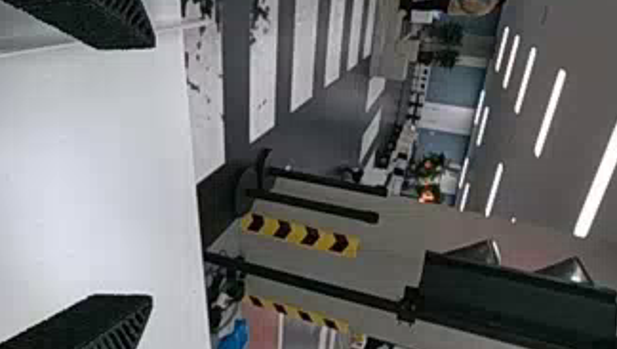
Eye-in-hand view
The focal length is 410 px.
> Would you say point [397, 235] or point [80, 210] is farther from the camera?
point [397, 235]
> Is the camera more than 6ft away from point [591, 117]? Answer yes or no.
yes
> If I'm looking through this camera, how far away is point [524, 33]?
around 29.3ft
